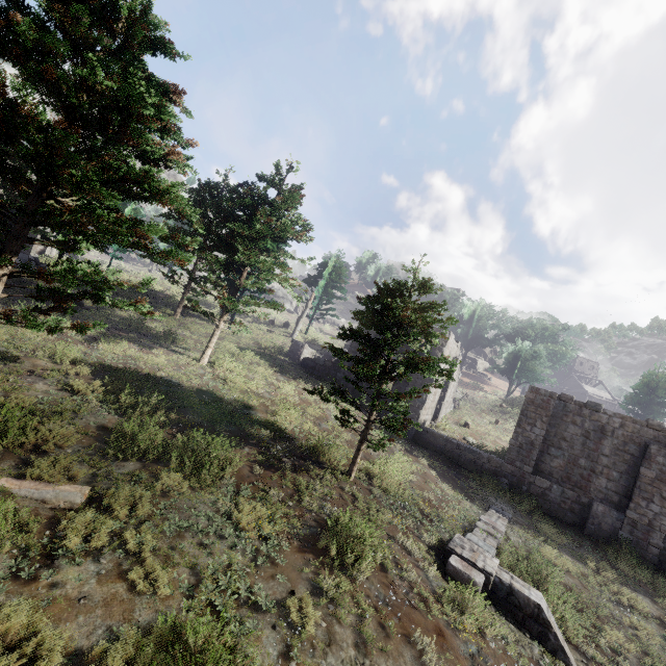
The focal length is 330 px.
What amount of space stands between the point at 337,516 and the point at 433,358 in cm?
553

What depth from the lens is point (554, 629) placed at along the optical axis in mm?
8164

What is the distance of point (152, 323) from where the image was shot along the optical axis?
2209cm

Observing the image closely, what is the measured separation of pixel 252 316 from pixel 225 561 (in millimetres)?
34868

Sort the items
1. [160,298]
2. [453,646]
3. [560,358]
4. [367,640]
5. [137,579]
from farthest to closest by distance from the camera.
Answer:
[560,358]
[160,298]
[453,646]
[367,640]
[137,579]

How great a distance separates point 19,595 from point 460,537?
1047cm

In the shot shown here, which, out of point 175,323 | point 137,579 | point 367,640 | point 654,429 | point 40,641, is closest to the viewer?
point 40,641

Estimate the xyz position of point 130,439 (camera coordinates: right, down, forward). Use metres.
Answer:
(-5.25, 2.77, 8.63)

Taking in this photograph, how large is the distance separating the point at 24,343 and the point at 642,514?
2582cm

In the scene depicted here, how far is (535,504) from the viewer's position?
16281mm

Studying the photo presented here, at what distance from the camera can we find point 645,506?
47.4 feet

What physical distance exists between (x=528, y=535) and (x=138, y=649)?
1439 cm

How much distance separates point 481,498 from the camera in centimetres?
1527

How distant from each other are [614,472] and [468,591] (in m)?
11.9

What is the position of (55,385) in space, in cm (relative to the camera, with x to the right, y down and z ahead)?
(-849, 161, 1020)

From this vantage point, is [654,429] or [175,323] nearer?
[654,429]

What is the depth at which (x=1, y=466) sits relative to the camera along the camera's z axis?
6.55 metres

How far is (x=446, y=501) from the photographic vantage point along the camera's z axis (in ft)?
44.9

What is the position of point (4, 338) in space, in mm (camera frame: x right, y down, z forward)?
(-11446, 200, 11609)

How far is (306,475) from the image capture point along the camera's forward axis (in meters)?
10.9

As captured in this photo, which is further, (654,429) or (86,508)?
(654,429)

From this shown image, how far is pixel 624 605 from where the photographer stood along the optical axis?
11211 mm

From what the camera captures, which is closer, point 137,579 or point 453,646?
point 137,579
